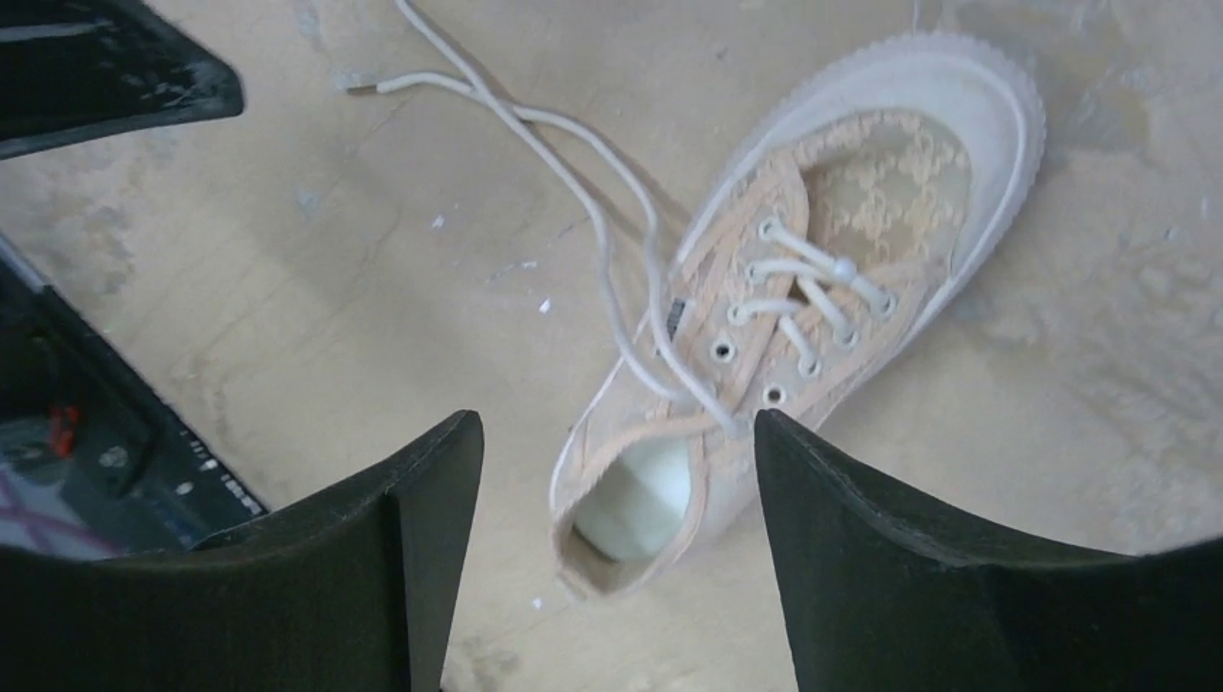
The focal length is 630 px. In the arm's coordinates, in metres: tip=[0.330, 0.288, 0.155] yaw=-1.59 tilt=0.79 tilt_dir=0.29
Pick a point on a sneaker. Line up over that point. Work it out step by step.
Sneaker: at (855, 216)
Where the gripper would land: (678, 369)
Offset right in the picture: about 0.056 m
Offset up in the picture: about 0.052 m
Picture right, in the arm's axes = (cos(yaw), sin(yaw)) = (cos(-1.59), sin(-1.59)) = (-0.019, -1.000)
Picture up, in the arm's axes = (-sin(yaw), cos(yaw)) = (1.000, -0.019)
Move = offset right * picture right + offset up * picture up = 0.056 * (-0.019, -1.000) + 0.052 * (1.000, -0.019) = (0.051, -0.057) m
New position = tip + move = (0.330, 0.288) + (0.051, -0.057) = (0.381, 0.231) m
Distance to move = sqrt(0.051^2 + (-0.057)^2) = 0.076 m
Lined up already (within 0.02 m)? 0.076 >= 0.02, so no
